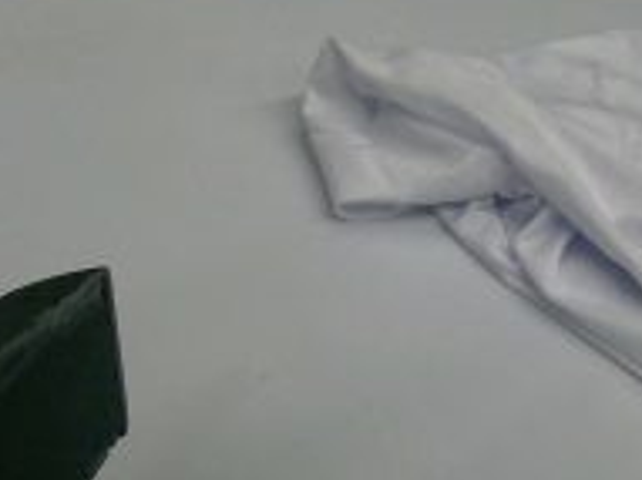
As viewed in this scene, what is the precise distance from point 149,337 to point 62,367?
14.0 centimetres

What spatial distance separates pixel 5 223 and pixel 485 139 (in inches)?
6.25

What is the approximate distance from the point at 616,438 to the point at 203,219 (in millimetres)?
147

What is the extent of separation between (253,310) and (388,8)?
9.15 inches

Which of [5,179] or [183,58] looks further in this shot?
[183,58]

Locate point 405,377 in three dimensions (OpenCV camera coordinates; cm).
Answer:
(2.5, 4.0, 20.8)

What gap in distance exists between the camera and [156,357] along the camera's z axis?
20.8 cm

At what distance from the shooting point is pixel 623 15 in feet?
1.427

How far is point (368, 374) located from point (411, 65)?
0.129 m

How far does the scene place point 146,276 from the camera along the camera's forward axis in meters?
0.230

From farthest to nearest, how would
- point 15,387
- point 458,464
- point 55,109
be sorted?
point 55,109 > point 458,464 > point 15,387

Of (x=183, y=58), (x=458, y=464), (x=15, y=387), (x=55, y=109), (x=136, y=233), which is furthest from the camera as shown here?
(x=183, y=58)

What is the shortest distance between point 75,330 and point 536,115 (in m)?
0.226

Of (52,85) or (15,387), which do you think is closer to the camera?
(15,387)

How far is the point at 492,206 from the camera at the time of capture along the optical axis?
269mm

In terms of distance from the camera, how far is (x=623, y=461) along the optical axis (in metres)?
0.194

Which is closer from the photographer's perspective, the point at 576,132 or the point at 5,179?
the point at 5,179

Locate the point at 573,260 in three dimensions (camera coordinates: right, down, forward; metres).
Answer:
(0.091, 0.007, 0.253)

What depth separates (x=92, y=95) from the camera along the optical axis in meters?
0.298

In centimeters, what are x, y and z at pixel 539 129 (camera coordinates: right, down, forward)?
(8.1, -4.1, 26.4)

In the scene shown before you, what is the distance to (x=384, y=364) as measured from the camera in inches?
8.32

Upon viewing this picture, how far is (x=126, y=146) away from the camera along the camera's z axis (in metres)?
0.277

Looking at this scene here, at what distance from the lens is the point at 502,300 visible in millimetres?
237
